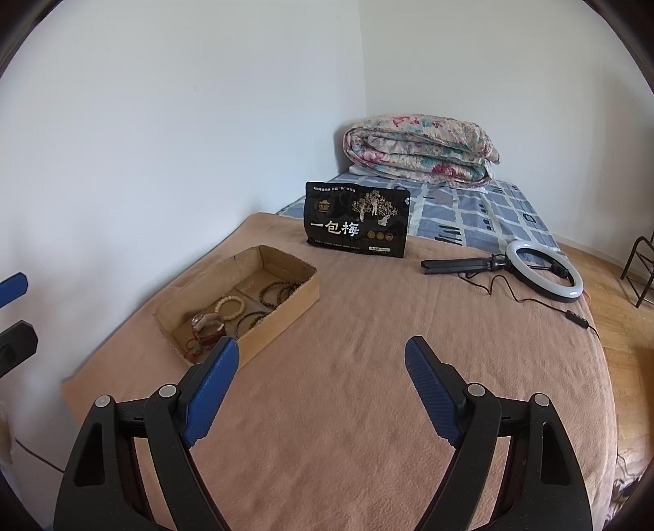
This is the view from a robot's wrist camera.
camera-nearest of pixel <214, 340> and pixel <273, 475> = pixel <273, 475>
range to pixel <366, 176> (centimetres) = 113.7
pixel <426, 333> camera range (centimetres) = 36.2
point-to-point distance pixel <273, 475>–pixel <146, 92> (centimetres) = 67.9
